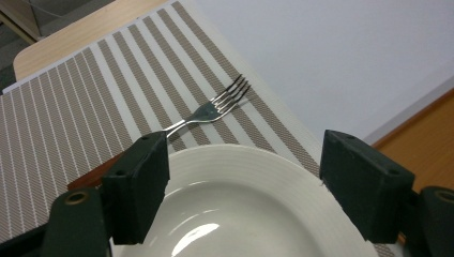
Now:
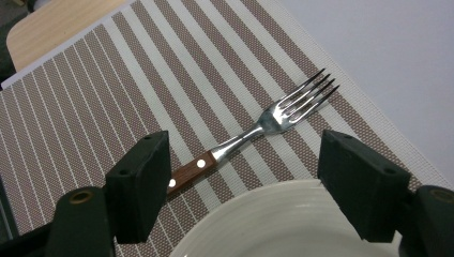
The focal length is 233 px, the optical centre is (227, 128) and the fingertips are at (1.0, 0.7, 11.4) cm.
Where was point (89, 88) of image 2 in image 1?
[72, 93]
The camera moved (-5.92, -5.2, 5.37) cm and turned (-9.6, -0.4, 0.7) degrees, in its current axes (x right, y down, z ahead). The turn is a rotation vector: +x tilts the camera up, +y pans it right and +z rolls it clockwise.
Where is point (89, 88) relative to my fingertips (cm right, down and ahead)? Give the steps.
Same point in image 1: (72, 93)
Lens distortion: small
With the camera's turn undone = (72, 93) rotated by (9.6, 0.4, -0.7) degrees = (68, 54)
Disparity in y = 54 - 88 = -34 px
Pixels from centre = 54 - 128 = -74 px
Depth = (focal length · move down - pixels from centre · move ahead) / disparity = (233 · (-5.2) - (-74) · 5.37) / (-34) = (-1211.6 - (-397.38)) / (-34) = -814.22 / (-34) = 23.9 cm
Right of the camera = (x - centre x) · depth / focal length = (89 - 227) · 23.9 / 233 = -14.2 cm
Down from the camera = (y - centre y) · depth / focal length = (88 - 128) · 23.9 / 233 = -4.1 cm
Offset = (right, down, depth) - fingertips = (-14.2, -4.1, 23.9) - (1.0, 0.7, 11.4) = (-15.2, -4.8, 12.5) cm
Between the fingers? no
